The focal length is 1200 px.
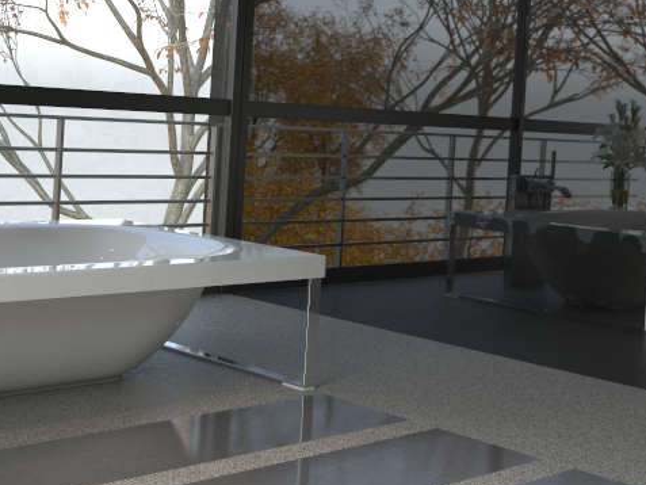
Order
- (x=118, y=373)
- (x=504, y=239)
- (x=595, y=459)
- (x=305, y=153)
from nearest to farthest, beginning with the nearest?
(x=595, y=459), (x=118, y=373), (x=504, y=239), (x=305, y=153)

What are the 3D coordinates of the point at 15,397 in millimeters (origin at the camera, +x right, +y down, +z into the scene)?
(-1055, 529, 4185)

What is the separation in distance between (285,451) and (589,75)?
2.25m

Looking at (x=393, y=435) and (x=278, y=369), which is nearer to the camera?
(x=393, y=435)

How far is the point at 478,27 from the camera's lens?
214 inches

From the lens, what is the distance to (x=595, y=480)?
3.64m

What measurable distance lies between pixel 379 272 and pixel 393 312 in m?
0.21

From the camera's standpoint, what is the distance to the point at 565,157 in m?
5.15

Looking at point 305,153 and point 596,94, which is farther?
point 305,153

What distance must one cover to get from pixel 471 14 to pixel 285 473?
271 cm

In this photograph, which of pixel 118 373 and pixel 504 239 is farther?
pixel 504 239

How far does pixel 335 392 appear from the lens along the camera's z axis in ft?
14.9

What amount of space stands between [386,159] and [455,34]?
72 cm

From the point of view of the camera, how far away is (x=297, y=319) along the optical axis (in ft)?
19.9

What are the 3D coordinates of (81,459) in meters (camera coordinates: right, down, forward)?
(-0.69, 0.62, 3.52)

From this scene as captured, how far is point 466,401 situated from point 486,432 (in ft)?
1.42

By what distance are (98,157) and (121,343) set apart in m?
3.74

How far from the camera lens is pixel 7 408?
4.04 metres

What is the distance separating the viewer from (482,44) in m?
5.43

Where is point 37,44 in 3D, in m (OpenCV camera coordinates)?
(-1.78, -1.23, 7.38)

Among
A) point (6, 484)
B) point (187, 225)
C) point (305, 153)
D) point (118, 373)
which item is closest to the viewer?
point (6, 484)

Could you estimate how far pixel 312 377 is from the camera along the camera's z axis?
456 cm

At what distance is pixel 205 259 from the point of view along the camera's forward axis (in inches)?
166
